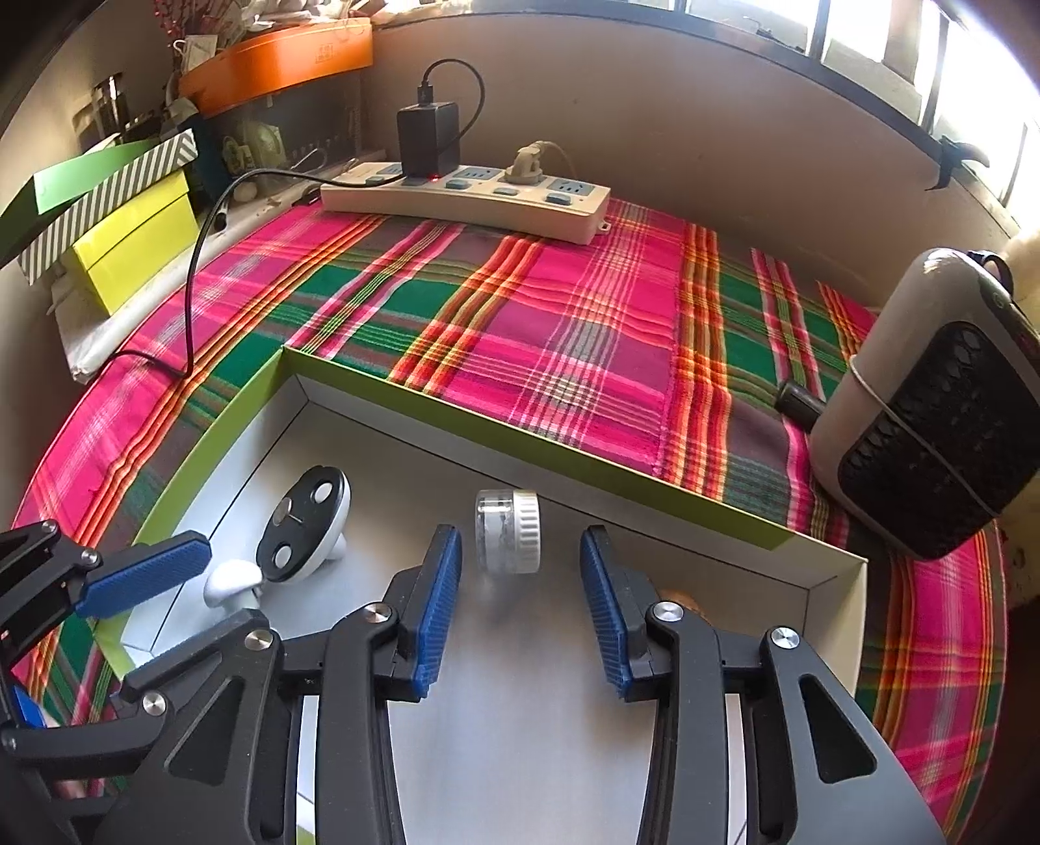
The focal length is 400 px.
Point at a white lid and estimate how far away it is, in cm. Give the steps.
Pixel: (526, 531)
Endpoints: (526, 490), (527, 573)
Apparent size = √((527 - 526)² + (573 - 490)²) = 83 px
Physical size ≈ 2.5 cm
Depth = focal length · physical size / apparent size = 400 · 2.5 / 83 = 12.0 cm
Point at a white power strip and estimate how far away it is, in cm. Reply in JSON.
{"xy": [468, 199], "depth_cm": 25.7}
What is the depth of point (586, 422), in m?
0.17
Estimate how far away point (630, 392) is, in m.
0.18
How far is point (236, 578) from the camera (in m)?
0.10
